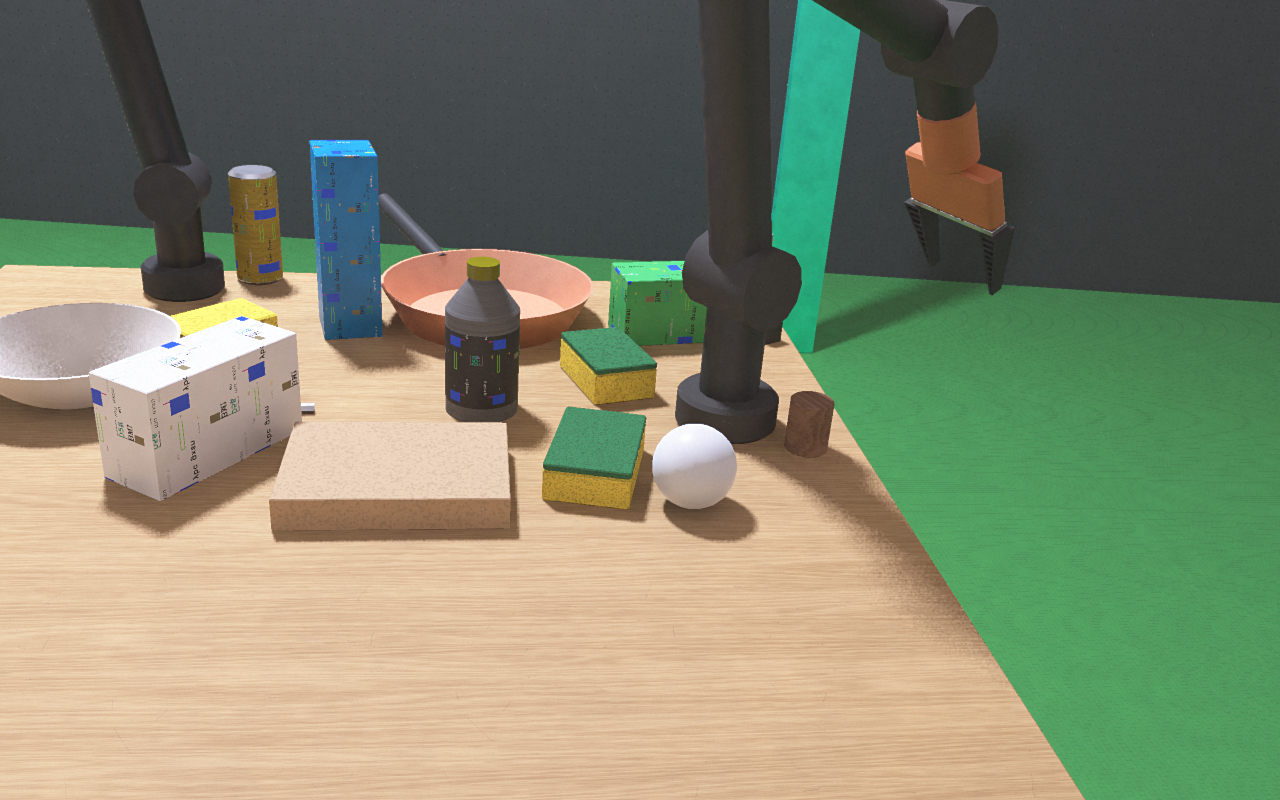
How far apart, point to point, are the can near (256,224) and the sponge near (608,365) in centimeters? Return JSON.
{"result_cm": 49.5}
Let me know whether the cylinder near (809,424) is farther from the camera than 200 centimetres. Return JSON.
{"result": false}
I'm trying to tell which is farther from the camera, pixel (805,396) or pixel (1063,249). Return JSON.
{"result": "pixel (1063,249)"}
Which is farther from the spot the photo was taken from, the sponge near (608,365) or the can near (256,224)? Return JSON.
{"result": "can"}
Of pixel (972,477) and pixel (521,248), which one is farther from the camera? Return JSON.
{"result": "pixel (521,248)"}
